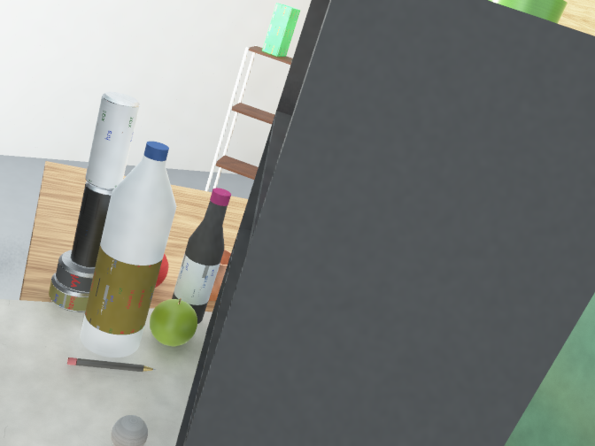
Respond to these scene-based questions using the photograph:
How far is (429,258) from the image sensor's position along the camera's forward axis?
0.387 metres

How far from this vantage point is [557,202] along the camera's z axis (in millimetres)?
373

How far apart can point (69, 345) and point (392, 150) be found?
64.6cm

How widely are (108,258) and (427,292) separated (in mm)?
518

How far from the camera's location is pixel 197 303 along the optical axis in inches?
38.05

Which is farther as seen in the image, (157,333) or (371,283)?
(157,333)

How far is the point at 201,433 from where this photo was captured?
441 millimetres

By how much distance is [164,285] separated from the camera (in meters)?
1.069

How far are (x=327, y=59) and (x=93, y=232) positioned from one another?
0.629 meters

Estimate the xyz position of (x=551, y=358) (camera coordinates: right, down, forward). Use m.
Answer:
(0.171, 0.092, 0.414)

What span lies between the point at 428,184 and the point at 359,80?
77mm

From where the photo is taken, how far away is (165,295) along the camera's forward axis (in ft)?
3.413

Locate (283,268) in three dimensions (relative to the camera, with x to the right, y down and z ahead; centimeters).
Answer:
(-0.9, 3.0, 39.1)

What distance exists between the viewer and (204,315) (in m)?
1.021

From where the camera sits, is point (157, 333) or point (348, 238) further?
point (157, 333)

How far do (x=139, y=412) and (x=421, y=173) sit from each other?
558 mm

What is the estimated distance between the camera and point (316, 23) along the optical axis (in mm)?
795

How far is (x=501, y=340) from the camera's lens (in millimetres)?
409

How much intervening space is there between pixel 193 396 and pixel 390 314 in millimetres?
483

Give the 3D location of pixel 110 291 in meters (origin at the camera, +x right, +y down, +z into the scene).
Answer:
(-0.255, 0.094, 0.801)
